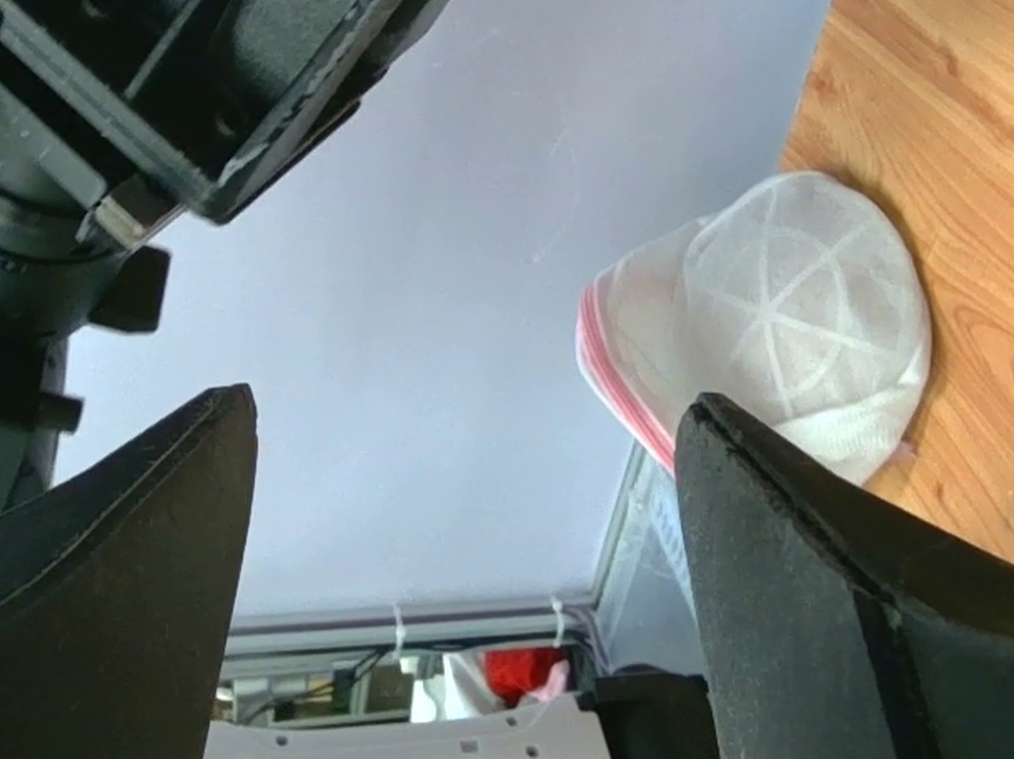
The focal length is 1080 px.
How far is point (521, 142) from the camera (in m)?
0.668
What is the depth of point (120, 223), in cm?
18.6
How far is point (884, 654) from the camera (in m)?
0.071
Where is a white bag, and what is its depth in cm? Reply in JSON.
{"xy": [761, 308], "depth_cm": 56.1}
